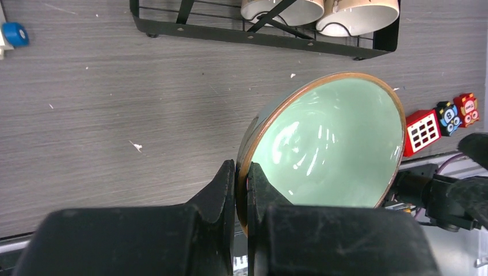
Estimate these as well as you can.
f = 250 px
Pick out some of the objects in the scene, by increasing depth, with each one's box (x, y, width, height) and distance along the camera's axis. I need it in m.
1. white blue plastic object: [2, 22, 27, 25], 0.293 m
2. white cup: [316, 0, 83, 37], 0.412 m
3. black metal rack: [129, 0, 270, 60], 0.428 m
4. red toy block: [403, 109, 38, 48], 0.495 m
5. blue owl toy: [434, 101, 28, 35], 0.536 m
6. red toy block: [453, 93, 26, 35], 0.550 m

